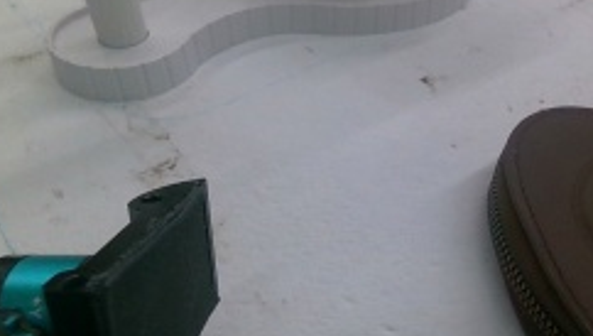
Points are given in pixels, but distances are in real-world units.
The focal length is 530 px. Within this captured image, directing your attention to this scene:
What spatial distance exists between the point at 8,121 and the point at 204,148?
7.8 centimetres

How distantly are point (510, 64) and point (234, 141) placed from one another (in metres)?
0.139

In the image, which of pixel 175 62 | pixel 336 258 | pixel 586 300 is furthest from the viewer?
pixel 175 62

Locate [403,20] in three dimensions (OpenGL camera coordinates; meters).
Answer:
(0.054, 0.074, -0.270)

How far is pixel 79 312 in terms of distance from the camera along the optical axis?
0.068 metres

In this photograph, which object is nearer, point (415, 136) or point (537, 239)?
point (537, 239)

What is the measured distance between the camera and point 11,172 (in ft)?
0.664

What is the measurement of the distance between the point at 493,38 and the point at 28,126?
21.6 centimetres

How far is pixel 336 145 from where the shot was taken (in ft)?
0.687

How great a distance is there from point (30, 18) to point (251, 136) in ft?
0.464

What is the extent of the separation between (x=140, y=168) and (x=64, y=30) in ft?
0.277

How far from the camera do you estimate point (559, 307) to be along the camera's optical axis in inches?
5.01

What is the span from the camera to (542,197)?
15.0 cm

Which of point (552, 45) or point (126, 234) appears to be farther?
point (552, 45)

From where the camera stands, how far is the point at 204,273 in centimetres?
9.9

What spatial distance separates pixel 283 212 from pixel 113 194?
0.192 ft

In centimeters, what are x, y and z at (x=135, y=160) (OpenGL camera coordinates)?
(-5.8, 0.2, -20.6)

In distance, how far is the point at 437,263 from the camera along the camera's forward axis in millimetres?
167

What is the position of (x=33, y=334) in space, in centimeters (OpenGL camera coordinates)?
(-3.5, -2.3, -7.5)

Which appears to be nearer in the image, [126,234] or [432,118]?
[126,234]

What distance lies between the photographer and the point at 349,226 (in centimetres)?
17.9

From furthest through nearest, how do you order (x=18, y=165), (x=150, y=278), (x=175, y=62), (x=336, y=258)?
(x=175, y=62) → (x=18, y=165) → (x=336, y=258) → (x=150, y=278)

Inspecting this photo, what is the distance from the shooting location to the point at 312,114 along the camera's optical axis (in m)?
0.224
